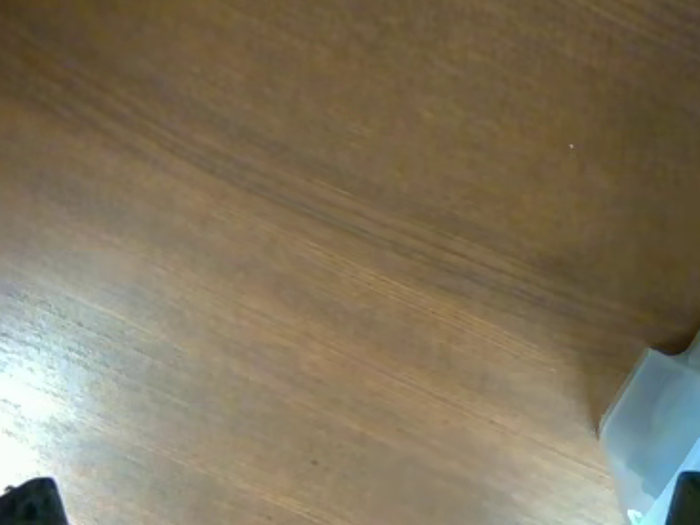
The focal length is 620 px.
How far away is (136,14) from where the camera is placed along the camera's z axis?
0.371 meters

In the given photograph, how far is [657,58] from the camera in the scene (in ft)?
1.078

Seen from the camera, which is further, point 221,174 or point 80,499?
point 80,499

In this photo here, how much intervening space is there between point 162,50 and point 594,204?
265mm

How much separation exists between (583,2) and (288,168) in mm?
185

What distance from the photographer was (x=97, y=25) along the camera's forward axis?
1.231 feet

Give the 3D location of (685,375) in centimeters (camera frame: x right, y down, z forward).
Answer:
(17.0, 5.7, 30.2)

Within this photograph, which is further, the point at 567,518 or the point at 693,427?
the point at 567,518

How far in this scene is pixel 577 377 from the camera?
1.170ft

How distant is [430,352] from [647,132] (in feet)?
0.568

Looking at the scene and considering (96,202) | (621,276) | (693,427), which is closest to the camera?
(693,427)

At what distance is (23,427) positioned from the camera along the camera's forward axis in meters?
0.420

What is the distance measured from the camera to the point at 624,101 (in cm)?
33.4

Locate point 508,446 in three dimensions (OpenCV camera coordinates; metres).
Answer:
(0.097, 0.112, 0.368)

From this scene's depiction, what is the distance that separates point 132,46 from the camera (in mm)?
374

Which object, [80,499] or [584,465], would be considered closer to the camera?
[584,465]

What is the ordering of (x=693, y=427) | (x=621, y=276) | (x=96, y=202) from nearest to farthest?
(x=693, y=427), (x=621, y=276), (x=96, y=202)

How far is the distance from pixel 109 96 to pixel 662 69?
12.46 inches

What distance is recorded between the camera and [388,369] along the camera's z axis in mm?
374

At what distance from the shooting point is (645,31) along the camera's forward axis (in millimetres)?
328

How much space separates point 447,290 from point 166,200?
179 mm

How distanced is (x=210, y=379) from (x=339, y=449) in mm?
93

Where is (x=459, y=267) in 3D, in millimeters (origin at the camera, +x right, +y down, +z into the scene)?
(64, 3, 359)
